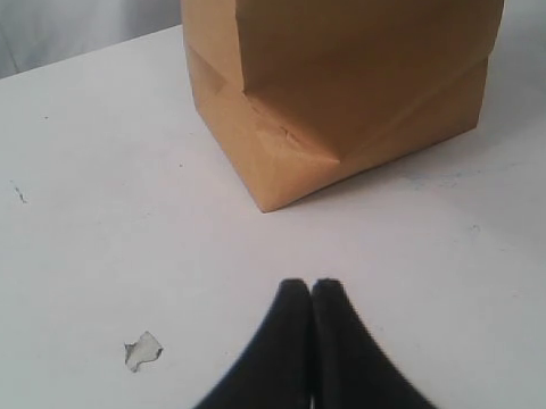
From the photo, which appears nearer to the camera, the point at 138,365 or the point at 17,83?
the point at 138,365

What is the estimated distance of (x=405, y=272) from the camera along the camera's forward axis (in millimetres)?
356

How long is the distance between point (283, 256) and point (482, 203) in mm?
150

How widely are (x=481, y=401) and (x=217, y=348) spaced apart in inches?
5.66

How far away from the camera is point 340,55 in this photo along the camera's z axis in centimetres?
34.5

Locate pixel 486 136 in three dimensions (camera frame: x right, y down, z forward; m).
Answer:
(0.183, -0.058, 0.472)

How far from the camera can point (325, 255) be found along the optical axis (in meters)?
0.378

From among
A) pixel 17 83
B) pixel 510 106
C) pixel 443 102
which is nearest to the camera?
pixel 443 102

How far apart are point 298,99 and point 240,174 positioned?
4.46 inches

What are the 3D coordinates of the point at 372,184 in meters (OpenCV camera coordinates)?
(0.078, -0.016, 0.436)

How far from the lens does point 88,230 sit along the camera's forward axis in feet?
1.425

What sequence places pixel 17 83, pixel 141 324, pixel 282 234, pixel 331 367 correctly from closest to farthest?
pixel 331 367
pixel 141 324
pixel 282 234
pixel 17 83

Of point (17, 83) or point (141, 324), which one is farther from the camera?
point (17, 83)

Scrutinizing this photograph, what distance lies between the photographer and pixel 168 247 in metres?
0.407

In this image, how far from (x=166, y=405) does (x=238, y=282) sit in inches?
3.56

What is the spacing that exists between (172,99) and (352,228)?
29.2cm

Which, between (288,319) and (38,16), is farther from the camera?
(38,16)

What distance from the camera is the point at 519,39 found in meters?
0.630

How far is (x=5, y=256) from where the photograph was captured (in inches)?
16.57

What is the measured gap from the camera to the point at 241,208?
433 mm

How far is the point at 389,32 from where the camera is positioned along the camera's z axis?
362mm

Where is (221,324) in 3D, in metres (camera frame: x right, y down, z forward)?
(-0.031, 0.071, 0.342)

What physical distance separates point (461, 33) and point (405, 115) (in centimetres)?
7.3
